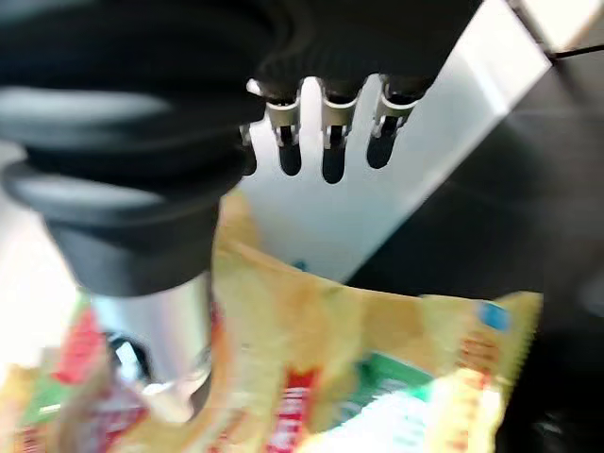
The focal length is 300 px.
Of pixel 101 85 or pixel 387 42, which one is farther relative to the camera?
pixel 387 42

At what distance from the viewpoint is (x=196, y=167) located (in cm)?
5.8

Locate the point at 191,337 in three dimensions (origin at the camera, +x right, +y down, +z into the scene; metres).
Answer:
(-0.028, 0.028, 0.085)

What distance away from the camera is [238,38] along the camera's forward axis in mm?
49

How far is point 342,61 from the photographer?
7.4 cm

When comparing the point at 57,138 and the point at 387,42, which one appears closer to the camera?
the point at 57,138

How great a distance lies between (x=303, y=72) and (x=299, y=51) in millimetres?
10

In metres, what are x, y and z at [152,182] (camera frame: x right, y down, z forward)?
(-0.025, -0.011, 0.055)

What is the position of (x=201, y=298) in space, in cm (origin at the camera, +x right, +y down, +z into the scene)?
(-2.4, 1.6, 8.3)

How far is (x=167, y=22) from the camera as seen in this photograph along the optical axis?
0.041 metres

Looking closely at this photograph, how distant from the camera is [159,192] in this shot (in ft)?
0.183

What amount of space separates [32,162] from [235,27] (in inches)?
1.65

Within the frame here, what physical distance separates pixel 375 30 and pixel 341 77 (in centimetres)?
1.8

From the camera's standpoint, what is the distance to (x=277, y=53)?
6.4 centimetres

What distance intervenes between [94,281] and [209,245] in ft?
0.086

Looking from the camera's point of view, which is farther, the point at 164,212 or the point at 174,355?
the point at 174,355

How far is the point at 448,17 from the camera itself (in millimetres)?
66

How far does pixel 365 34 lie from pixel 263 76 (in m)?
0.027

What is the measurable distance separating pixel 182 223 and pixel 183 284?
0.72 inches

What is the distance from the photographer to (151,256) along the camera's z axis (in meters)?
0.066

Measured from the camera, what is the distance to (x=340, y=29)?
0.207 ft
